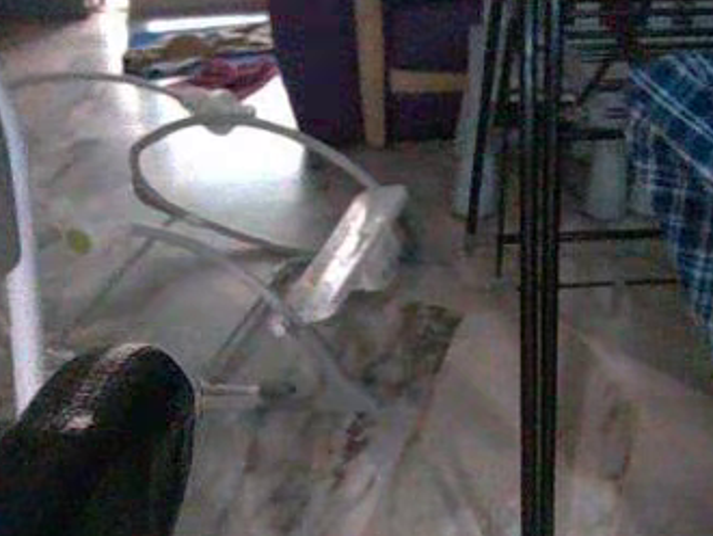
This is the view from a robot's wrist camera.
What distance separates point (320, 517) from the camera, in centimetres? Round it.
Roughly 107 cm.
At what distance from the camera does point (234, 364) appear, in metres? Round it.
Approximately 1.31 m.
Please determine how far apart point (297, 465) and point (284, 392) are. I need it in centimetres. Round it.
Just about 13 cm.
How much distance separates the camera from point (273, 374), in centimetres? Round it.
I'd say 128 cm.
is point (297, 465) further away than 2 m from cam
No.
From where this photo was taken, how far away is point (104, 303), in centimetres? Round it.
That's 143 cm.
